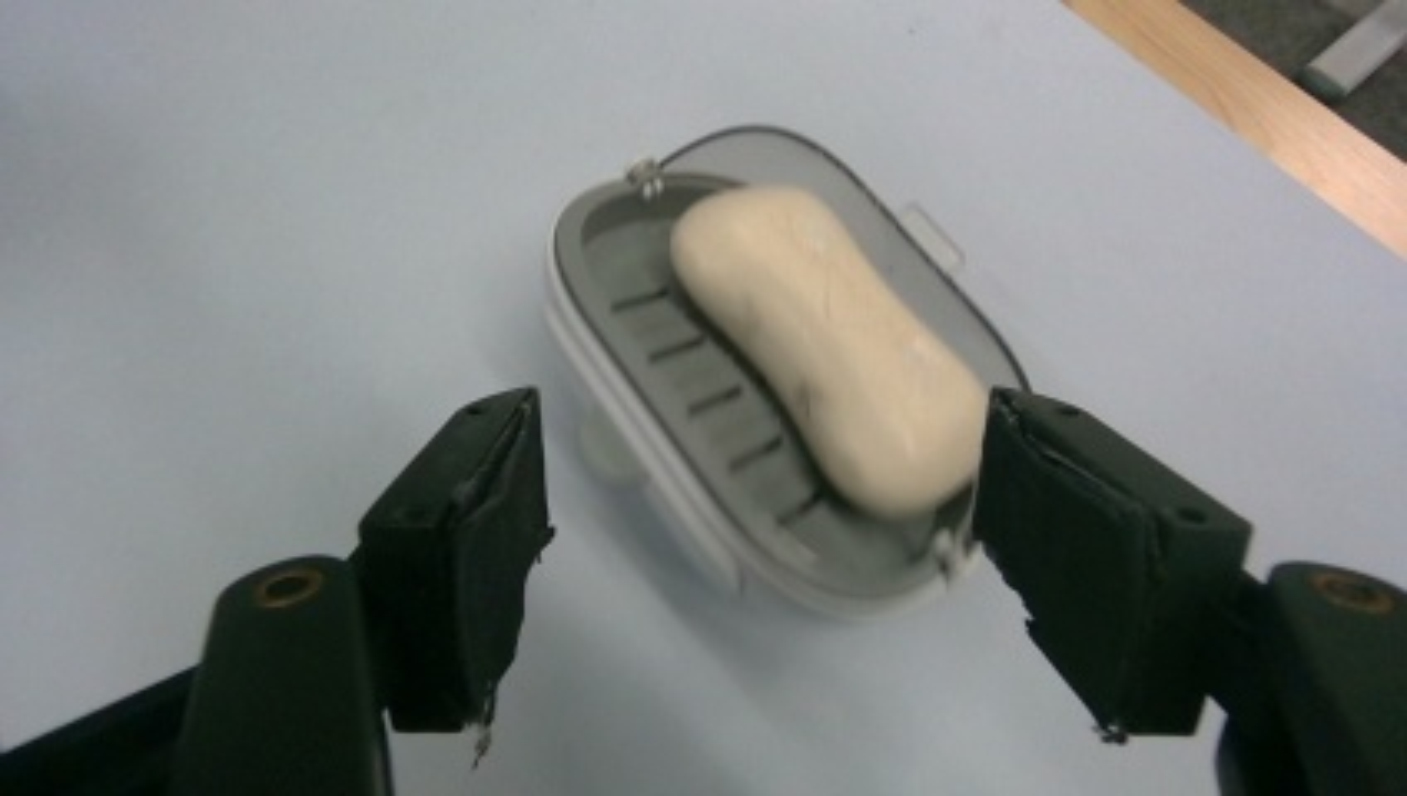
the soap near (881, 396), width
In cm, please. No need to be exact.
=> The physical width of the soap near (881, 396) comes out to 4 cm.
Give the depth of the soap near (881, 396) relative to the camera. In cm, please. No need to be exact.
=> The soap near (881, 396) appears at a camera distance of 17 cm.
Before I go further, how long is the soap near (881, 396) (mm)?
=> The actual length of the soap near (881, 396) is close to 95 mm.
